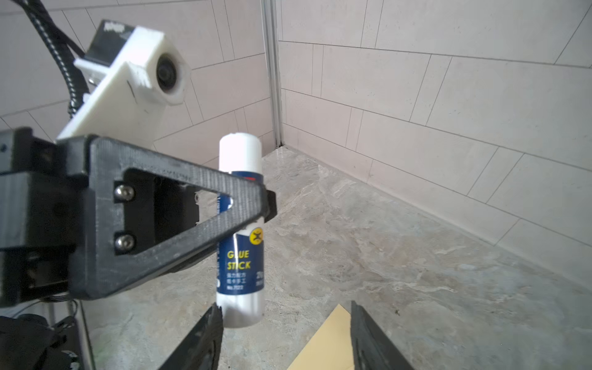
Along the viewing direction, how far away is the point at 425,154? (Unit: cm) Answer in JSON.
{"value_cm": 51.8}

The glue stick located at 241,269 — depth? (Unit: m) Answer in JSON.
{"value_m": 0.101}

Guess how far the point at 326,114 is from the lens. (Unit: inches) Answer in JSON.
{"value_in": 26.5}

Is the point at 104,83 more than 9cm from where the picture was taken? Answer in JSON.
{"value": true}

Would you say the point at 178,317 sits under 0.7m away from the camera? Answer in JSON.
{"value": true}

